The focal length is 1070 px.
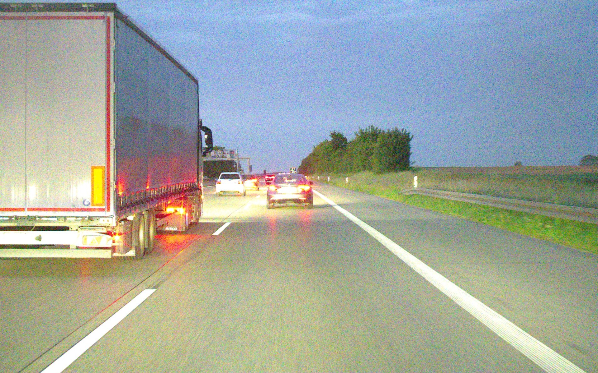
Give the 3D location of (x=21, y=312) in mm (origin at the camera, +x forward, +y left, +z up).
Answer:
(11765, 3043, -1426)

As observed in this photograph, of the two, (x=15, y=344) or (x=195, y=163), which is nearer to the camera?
(x=15, y=344)

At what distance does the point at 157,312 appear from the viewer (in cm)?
1166

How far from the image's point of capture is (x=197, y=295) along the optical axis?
44.1 feet

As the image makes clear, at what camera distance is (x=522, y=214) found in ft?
97.6

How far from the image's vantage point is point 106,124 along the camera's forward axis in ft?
45.9

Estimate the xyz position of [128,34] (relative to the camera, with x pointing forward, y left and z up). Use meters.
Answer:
(15.58, 2.46, 2.15)

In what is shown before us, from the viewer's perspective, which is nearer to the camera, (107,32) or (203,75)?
(107,32)

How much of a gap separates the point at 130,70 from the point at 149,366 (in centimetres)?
811

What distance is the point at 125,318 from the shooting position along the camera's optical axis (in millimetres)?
11318

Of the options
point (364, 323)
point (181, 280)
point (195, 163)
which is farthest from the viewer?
point (195, 163)

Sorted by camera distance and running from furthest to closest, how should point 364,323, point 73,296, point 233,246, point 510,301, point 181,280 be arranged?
point 233,246, point 181,280, point 73,296, point 510,301, point 364,323

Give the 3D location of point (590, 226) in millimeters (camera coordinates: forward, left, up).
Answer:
(22524, -6191, -922)

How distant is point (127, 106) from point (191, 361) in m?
7.55

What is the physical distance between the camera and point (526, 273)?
640 inches

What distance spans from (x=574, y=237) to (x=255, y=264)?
7875mm

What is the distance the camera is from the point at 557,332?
10.2 metres

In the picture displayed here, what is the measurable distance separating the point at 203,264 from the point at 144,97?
2.96 metres

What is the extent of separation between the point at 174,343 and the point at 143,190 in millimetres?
7807

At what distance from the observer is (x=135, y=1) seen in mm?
14182

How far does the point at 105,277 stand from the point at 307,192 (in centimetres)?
2765

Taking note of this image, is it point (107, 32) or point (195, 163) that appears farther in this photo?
point (195, 163)

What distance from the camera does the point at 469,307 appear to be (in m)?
12.1
